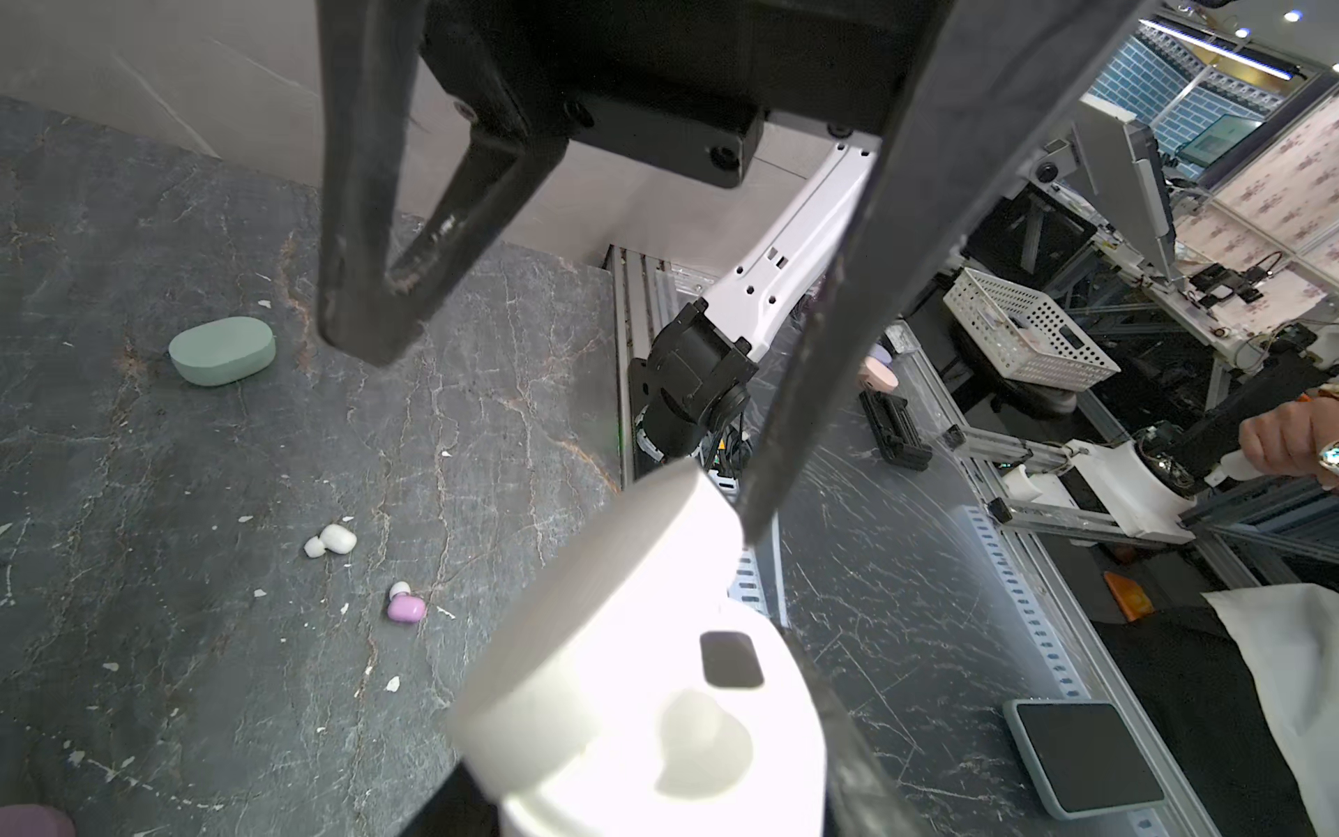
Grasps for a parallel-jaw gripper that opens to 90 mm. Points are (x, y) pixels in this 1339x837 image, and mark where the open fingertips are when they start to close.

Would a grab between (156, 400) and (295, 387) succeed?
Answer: No

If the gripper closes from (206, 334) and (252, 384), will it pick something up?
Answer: Yes

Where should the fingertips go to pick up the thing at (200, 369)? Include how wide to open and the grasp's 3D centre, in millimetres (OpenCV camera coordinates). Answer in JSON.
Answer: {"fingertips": [[160, 362], [292, 354]], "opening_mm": 76, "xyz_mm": [-339, -27, 362]}

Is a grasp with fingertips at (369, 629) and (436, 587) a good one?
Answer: Yes

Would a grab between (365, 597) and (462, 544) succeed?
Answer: No

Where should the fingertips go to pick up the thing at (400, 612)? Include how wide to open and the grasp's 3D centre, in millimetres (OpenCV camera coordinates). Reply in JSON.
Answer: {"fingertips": [[372, 631], [430, 585]], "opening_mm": 40, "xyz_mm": [-176, 130, 308]}

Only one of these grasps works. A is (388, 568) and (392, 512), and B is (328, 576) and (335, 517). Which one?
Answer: B

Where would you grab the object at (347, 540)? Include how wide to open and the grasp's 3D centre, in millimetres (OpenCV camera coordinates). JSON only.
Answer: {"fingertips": [[326, 574], [338, 518]], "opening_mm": 37, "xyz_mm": [-226, 93, 314]}

